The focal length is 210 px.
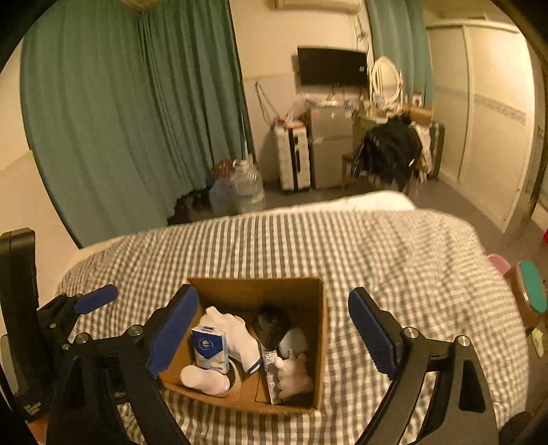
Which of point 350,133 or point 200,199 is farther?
point 200,199

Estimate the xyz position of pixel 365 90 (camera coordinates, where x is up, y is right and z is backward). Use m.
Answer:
(1.470, 0.974, -1.718)

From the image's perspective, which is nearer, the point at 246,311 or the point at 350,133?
the point at 246,311

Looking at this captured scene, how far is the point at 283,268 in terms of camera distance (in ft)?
1.390

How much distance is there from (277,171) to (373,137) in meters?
1.285

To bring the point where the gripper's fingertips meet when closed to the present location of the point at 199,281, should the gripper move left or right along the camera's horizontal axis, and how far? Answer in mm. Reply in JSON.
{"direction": "left", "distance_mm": 121}

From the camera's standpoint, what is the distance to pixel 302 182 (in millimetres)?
1938

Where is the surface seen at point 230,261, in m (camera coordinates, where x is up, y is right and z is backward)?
(-0.072, -0.097, -0.462)

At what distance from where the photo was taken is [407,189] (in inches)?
61.23

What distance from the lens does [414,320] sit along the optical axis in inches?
11.45

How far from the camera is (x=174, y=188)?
2067 mm

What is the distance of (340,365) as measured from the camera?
0.272 meters

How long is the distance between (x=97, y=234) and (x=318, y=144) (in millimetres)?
1810

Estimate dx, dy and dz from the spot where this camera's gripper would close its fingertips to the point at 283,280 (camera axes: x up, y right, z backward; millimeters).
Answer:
(-37, 13, -164)

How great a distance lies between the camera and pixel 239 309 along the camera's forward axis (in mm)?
362

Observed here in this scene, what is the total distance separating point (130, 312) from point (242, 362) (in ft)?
1.002

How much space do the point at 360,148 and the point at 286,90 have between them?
3.708ft

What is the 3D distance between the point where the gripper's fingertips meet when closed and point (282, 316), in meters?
0.214

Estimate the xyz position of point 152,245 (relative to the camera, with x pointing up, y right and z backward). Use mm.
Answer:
(-46, -339, -522)

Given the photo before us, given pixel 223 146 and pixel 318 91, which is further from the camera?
pixel 223 146

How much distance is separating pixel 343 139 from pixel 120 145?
184.8cm

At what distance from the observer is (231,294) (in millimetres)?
331

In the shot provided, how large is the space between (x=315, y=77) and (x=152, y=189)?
184.1 centimetres

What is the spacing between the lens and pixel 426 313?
0.288m

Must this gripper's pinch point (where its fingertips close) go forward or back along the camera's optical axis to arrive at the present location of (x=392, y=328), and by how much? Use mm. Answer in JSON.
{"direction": "back", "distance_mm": 48}

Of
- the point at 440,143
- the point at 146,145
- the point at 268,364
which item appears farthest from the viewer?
the point at 440,143

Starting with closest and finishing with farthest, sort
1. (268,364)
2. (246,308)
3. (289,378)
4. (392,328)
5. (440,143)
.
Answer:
(392,328), (289,378), (268,364), (246,308), (440,143)
